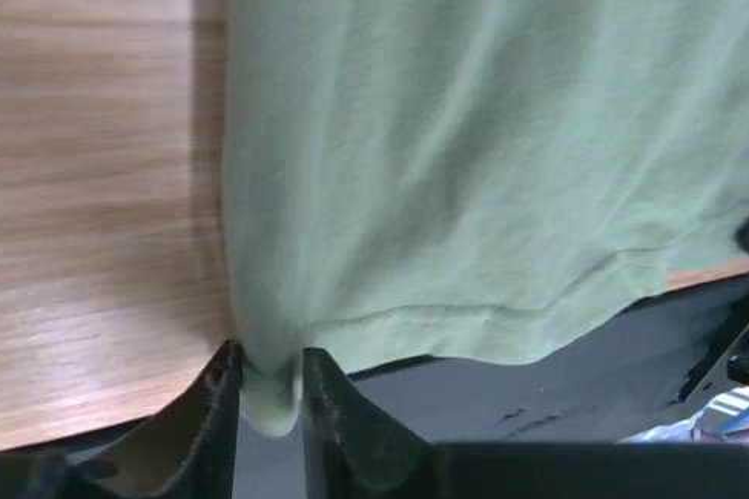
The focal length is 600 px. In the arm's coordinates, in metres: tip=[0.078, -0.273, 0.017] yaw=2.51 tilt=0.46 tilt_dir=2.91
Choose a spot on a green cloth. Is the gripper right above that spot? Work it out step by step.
Green cloth: pixel (502, 120)
Going straight down, the gripper lands at: (273, 359)
Gap right in the image ~ 0.059 m
Gap up in the image ~ 0.051 m
Image right, in the arm's axes = (cos(yaw), sin(yaw)) = (cos(2.51), sin(2.51)) = (-0.807, 0.590)
Image up, in the arm's axes = (-sin(yaw), cos(yaw)) = (-0.590, -0.807)
Move = gap right * image right + gap up * image up = 0.059 * (-0.807, 0.590) + 0.051 * (-0.590, -0.807) = (-0.078, -0.006) m
Target = tip + move = (0.078, -0.273) + (-0.078, -0.006) = (0.000, -0.279) m
Length of the move = sqrt((-0.078)**2 + (-0.006)**2) = 0.078 m
Lined up (within 0.02 m)? 0.078 >= 0.02, so no
